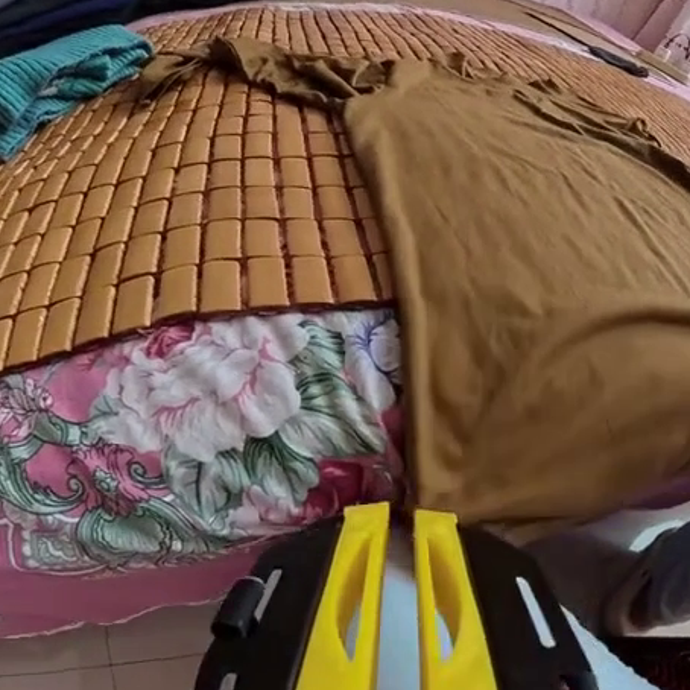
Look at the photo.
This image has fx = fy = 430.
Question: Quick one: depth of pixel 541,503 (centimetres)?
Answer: About 22.0 centimetres.

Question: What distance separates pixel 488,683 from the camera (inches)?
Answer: About 2.1 inches.

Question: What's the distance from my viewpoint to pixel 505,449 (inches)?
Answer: About 8.8 inches.

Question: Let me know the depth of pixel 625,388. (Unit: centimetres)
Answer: About 24.1 centimetres.

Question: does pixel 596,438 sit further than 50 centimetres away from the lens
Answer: No.

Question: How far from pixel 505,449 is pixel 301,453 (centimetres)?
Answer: About 11.2 centimetres.

